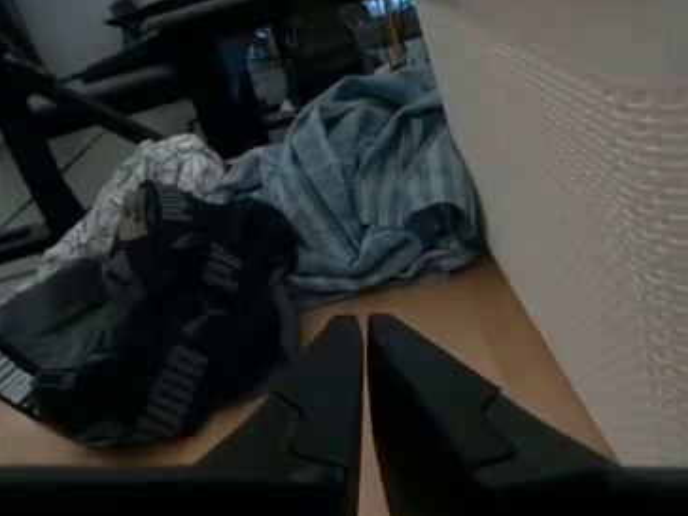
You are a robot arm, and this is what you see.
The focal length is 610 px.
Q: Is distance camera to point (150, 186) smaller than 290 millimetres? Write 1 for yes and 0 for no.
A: 0
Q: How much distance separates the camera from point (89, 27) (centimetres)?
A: 404.8 centimetres.
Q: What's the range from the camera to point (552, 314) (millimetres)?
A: 333 millimetres.
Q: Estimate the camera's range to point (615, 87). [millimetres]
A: 165 millimetres.
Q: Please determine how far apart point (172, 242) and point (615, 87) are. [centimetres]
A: 37.2 centimetres.
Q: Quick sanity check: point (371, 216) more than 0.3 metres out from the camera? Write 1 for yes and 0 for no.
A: 1
